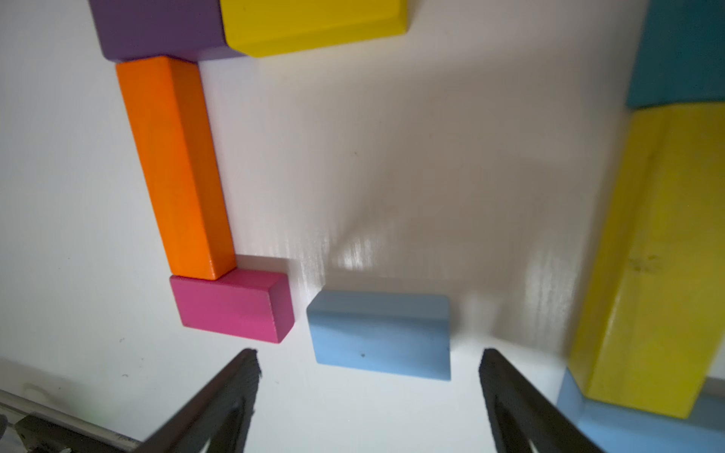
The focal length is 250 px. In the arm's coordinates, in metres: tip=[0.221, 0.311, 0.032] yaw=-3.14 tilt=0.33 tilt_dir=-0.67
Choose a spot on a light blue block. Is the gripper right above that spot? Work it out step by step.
Light blue block: at (380, 338)
Spot straight below the gripper: (373, 347)
Offset right in the image ~ 0.003 m
Offset up in the image ~ 0.005 m
Image right, in the arm's axes = (cos(yaw), sin(yaw)) = (cos(-3.14), sin(-3.14)) = (-1.000, -0.002)
Image up, in the arm's axes = (-sin(yaw), cos(yaw)) = (0.002, -1.000)
Move = offset right * image right + offset up * image up = 0.003 * (-1.000, -0.002) + 0.005 * (0.002, -1.000) = (-0.003, -0.005) m
New position = tip + move = (0.221, 0.311) + (-0.003, -0.005) = (0.218, 0.306) m
Distance to move = sqrt((-0.003)**2 + (-0.005)**2) = 0.006 m
Lined up (within 0.02 m)? 0.006 < 0.02, so yes
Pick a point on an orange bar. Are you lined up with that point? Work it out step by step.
Orange bar: at (176, 165)
Spot straight below the gripper: (373, 347)
Offset right in the image ~ -0.088 m
Offset up in the image ~ 0.067 m
Image right, in the arm's axes = (cos(yaw), sin(yaw)) = (cos(-3.14), sin(-3.14)) = (-1.000, -0.002)
Image up, in the arm's axes = (-sin(yaw), cos(yaw)) = (0.002, -1.000)
Move = offset right * image right + offset up * image up = -0.088 * (-1.000, -0.002) + 0.067 * (0.002, -1.000) = (0.088, -0.067) m
New position = tip + move = (0.221, 0.311) + (0.088, -0.067) = (0.309, 0.244) m
Distance to move = sqrt(0.088**2 + (-0.067)**2) = 0.111 m
Lined up (within 0.02 m)? 0.111 >= 0.02, so no
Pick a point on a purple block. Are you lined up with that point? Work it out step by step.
Purple block: at (157, 28)
Spot straight below the gripper: (373, 347)
Offset right in the image ~ -0.085 m
Offset up in the image ~ 0.115 m
Image right, in the arm's axes = (cos(yaw), sin(yaw)) = (cos(-3.14), sin(-3.14)) = (-1.000, -0.002)
Image up, in the arm's axes = (-sin(yaw), cos(yaw)) = (0.002, -1.000)
Move = offset right * image right + offset up * image up = -0.085 * (-1.000, -0.002) + 0.115 * (0.002, -1.000) = (0.085, -0.115) m
New position = tip + move = (0.221, 0.311) + (0.085, -0.115) = (0.306, 0.196) m
Distance to move = sqrt(0.085**2 + (-0.115)**2) = 0.143 m
Lined up (within 0.02 m)? 0.143 >= 0.02, so no
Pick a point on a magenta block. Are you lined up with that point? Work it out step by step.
Magenta block: at (232, 305)
Spot straight below the gripper: (373, 347)
Offset right in the image ~ -0.072 m
Offset up in the image ~ 0.004 m
Image right, in the arm's axes = (cos(yaw), sin(yaw)) = (cos(-3.14), sin(-3.14)) = (-1.000, -0.002)
Image up, in the arm's axes = (-sin(yaw), cos(yaw)) = (0.002, -1.000)
Move = offset right * image right + offset up * image up = -0.072 * (-1.000, -0.002) + 0.004 * (0.002, -1.000) = (0.072, -0.004) m
New position = tip + move = (0.221, 0.311) + (0.072, -0.004) = (0.293, 0.307) m
Distance to move = sqrt(0.072**2 + (-0.004)**2) = 0.072 m
Lined up (within 0.02 m)? 0.072 >= 0.02, so no
